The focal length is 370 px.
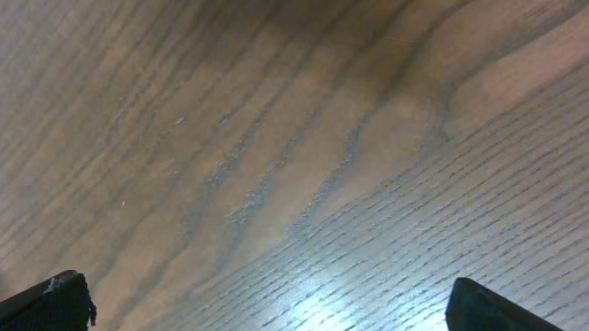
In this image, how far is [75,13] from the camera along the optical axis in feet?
0.572

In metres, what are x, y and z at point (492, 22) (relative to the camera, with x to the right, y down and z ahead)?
(0.075, -0.054, 0.147)

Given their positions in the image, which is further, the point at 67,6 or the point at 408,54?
the point at 67,6

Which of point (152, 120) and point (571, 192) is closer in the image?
point (571, 192)

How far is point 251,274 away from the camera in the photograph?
18.3cm

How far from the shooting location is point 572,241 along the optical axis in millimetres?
157

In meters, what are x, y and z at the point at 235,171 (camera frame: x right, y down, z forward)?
(-0.028, 0.003, 0.175)

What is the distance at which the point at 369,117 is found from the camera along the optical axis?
16.1cm

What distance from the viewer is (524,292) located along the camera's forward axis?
6.42 inches

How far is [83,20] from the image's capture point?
17.4cm

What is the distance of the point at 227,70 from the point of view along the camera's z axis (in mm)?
167

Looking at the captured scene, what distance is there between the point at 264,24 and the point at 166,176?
0.282 ft

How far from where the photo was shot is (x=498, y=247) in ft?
0.530

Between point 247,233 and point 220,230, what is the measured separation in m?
0.014

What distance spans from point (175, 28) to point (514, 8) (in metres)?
0.138

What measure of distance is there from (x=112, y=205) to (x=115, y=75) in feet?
0.221

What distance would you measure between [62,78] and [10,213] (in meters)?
0.088

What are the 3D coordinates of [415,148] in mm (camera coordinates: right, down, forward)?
(50, -7, 160)

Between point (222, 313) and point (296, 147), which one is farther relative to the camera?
point (222, 313)

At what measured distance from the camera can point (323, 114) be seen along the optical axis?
164mm
